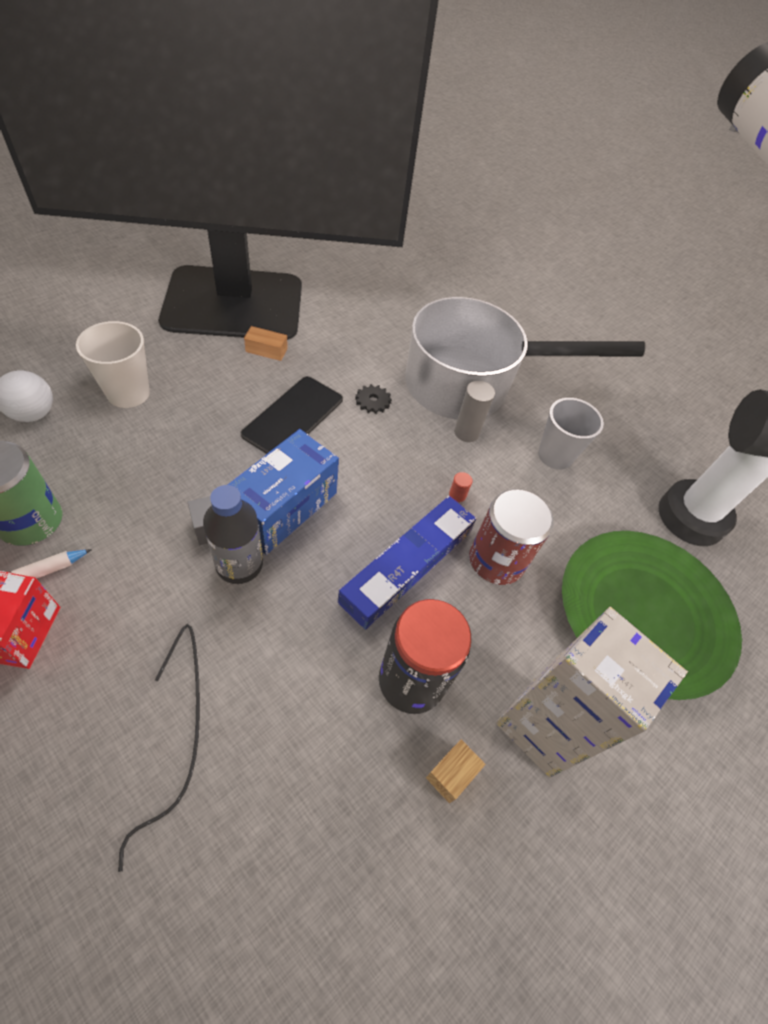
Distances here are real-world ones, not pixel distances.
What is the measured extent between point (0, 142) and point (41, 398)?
2.617ft

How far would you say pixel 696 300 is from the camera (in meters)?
1.120

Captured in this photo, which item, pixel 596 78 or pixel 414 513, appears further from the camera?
pixel 596 78

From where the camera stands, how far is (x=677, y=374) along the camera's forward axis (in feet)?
3.244

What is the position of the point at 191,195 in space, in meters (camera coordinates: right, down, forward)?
(-0.271, -0.446, 0.810)

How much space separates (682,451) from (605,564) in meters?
0.276

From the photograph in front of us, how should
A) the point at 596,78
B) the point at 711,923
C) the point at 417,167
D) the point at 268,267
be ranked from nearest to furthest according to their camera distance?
the point at 711,923 → the point at 268,267 → the point at 417,167 → the point at 596,78

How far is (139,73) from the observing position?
689 millimetres

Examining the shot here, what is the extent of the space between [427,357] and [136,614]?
50.2cm

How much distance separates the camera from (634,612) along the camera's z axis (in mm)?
716

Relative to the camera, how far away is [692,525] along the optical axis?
0.764 metres

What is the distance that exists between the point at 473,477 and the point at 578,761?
400 mm

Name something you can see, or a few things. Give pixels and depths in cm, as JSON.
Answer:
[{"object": "box", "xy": [405, 562], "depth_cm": 68.3}, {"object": "ball", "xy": [24, 396], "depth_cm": 73.6}]

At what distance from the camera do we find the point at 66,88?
0.700 m

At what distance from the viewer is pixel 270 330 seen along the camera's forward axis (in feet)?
3.029

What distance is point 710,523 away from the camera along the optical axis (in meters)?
0.769

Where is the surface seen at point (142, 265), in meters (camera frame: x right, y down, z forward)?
(-0.418, -0.427, 0.995)

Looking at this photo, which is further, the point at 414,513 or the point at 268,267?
the point at 268,267
